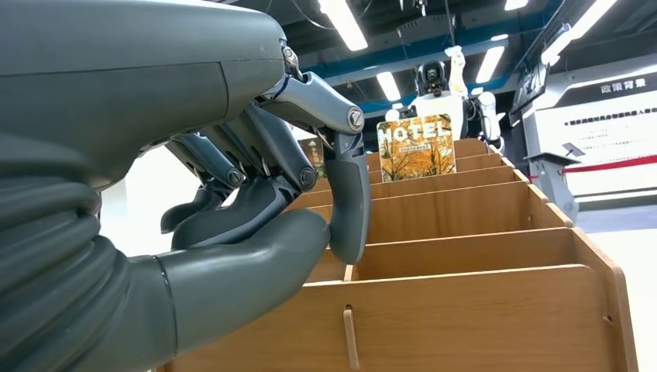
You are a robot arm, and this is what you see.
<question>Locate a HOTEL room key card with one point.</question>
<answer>Not in this picture.</answer>
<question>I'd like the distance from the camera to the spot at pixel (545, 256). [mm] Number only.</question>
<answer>136</answer>
